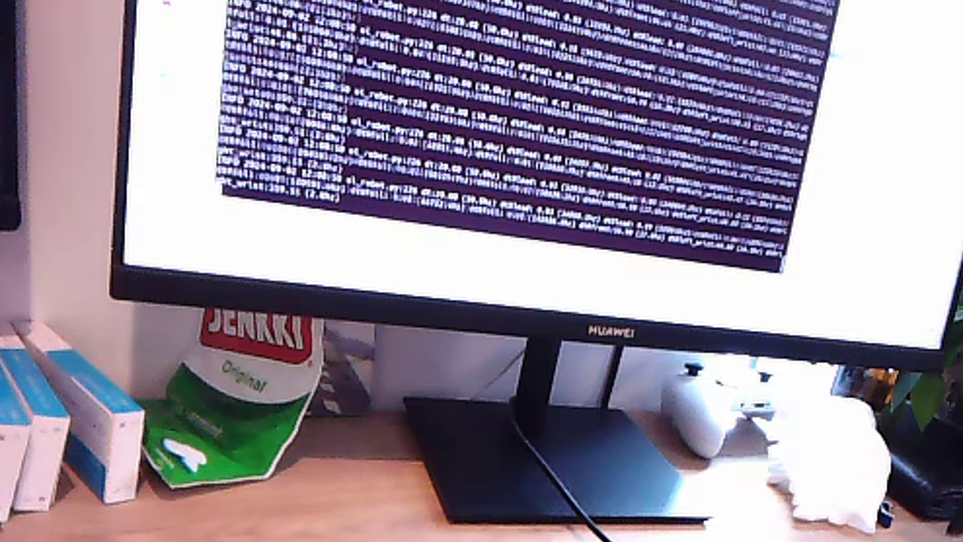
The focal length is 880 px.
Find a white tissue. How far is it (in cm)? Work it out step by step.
Location: (829, 453)
Endpoints: (771, 448), (890, 471)
Apparent size = sqrt((890 - 771)^2 + (471 - 448)^2) = 121 px
True size ≈ 9.0 cm
Depth = focal length * true size / apparent size = 880 * 9.0 / 121 = 65.5 cm
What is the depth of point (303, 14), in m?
0.446
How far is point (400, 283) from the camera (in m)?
0.502
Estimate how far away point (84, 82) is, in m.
0.518
